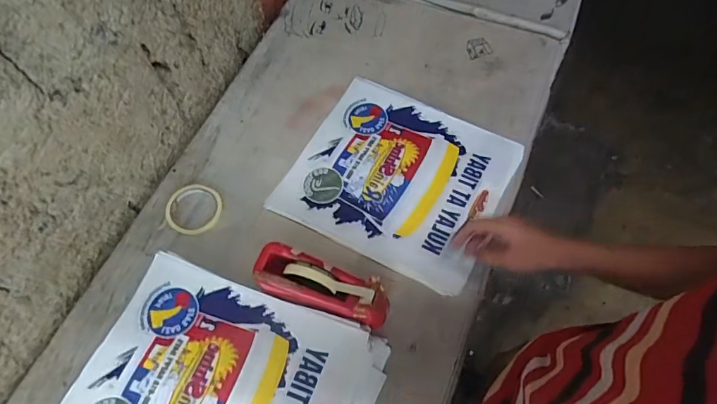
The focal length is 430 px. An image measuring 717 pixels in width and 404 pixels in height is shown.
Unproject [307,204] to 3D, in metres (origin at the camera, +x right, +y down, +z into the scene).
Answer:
(-0.090, 0.006, 0.793)

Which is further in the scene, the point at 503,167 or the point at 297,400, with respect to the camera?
the point at 503,167

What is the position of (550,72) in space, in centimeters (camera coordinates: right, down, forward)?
(39.2, -26.2, 86.9)

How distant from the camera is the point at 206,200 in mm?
811

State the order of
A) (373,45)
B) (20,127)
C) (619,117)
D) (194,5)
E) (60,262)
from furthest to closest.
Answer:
(619,117) > (373,45) > (194,5) > (60,262) > (20,127)

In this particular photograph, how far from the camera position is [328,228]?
76.8 cm

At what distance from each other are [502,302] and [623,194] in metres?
0.667

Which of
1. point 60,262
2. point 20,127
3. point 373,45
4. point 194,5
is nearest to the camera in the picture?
point 20,127

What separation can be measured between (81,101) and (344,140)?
0.419m

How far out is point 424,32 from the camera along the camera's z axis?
962mm

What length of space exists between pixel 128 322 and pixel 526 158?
723 mm

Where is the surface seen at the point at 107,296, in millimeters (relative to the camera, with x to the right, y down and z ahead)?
(-415, 158, 745)

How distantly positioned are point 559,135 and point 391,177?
3.684 ft

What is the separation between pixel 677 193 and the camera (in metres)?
1.554

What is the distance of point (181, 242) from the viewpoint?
776 mm

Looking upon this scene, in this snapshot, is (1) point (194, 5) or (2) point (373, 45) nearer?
(1) point (194, 5)

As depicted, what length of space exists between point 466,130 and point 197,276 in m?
0.542

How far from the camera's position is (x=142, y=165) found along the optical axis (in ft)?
2.737

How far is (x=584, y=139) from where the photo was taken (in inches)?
64.18

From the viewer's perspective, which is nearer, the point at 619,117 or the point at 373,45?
the point at 373,45

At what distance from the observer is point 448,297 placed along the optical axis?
696mm

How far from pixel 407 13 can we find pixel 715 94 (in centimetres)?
136.2

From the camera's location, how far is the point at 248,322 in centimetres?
66.8
